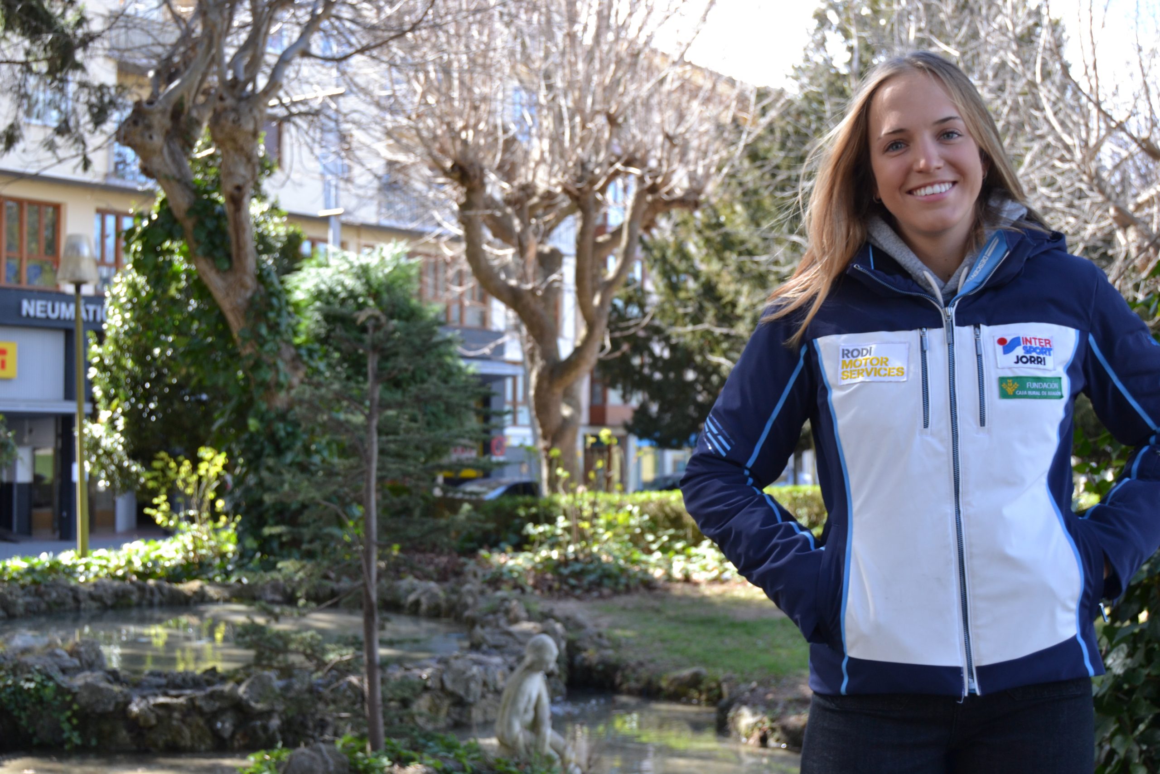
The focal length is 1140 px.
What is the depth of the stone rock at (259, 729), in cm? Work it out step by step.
Endpoints: (231, 742), (281, 734)
Actual span ≈ 30.3 cm
Apparent span = sqrt((281 - 231)^2 + (742 - 734)^2) = 51 px
Depth = focal length * actual span / apparent span = 1140 * 30.3 / 51 = 677.3 cm
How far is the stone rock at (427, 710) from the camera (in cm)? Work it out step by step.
Endpoints: (410, 708), (449, 707)
Actual span ≈ 25.2 cm
Apparent span = sqrt((449 - 410)^2 + (708 - 707)^2) = 39 px
Depth = focal length * actual span / apparent span = 1140 * 25.2 / 39 = 736.6 cm
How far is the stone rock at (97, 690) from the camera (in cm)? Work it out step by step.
Endpoints: (74, 695), (130, 695)
Actual span ≈ 33.5 cm
Apparent span = 130 - 74 = 56 px
Depth = focal length * actual span / apparent span = 1140 * 33.5 / 56 = 682.0 cm
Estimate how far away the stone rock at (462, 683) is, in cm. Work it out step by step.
Endpoints: (464, 658), (464, 702)
Actual span ≈ 31.0 cm
Apparent span = 702 - 658 = 44 px
Depth = focal length * actual span / apparent span = 1140 * 31.0 / 44 = 803.2 cm
